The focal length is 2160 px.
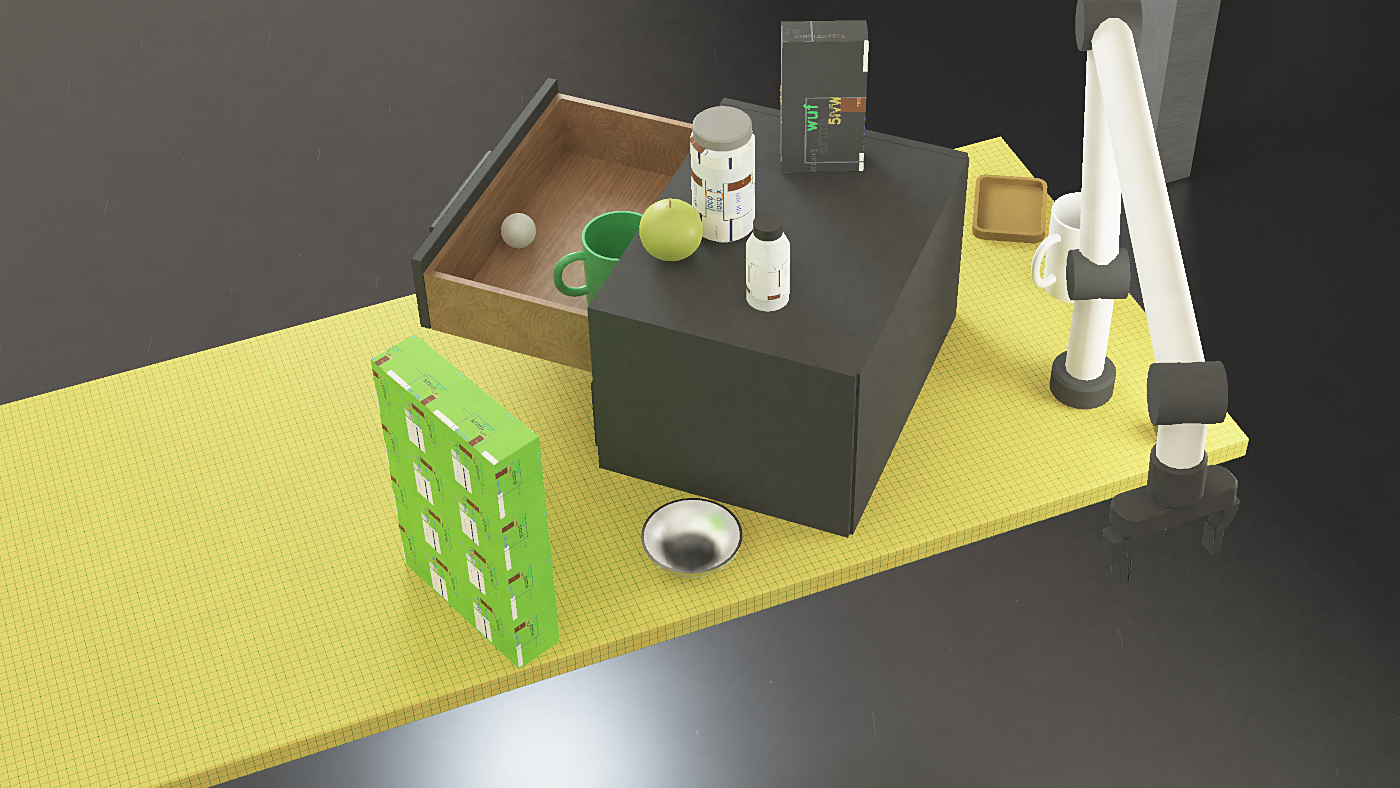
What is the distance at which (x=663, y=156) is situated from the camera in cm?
254.0

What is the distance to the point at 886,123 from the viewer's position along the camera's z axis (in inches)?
158.91

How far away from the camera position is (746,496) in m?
2.33

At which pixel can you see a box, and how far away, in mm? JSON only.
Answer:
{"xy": [823, 95], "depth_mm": 2308}

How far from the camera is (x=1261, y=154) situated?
394.8 centimetres

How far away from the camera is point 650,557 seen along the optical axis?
2257 millimetres

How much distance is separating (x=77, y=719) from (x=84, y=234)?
1.86 meters

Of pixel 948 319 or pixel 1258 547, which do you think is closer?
pixel 948 319

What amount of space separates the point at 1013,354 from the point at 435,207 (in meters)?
1.63

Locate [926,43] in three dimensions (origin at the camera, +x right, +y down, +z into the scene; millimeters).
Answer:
(441, -683, 4217)

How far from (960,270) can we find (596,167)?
0.46m

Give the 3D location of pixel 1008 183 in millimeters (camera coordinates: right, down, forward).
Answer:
(389, -265, 2730)

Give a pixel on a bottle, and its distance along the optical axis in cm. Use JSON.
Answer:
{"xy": [767, 264], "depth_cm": 217.5}

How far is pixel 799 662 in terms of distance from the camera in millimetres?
3126

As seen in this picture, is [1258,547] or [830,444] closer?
[830,444]

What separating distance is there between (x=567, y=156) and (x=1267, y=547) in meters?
1.32

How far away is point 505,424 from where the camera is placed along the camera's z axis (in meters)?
2.02

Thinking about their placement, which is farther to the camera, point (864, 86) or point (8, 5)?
point (8, 5)

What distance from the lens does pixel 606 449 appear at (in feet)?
7.77
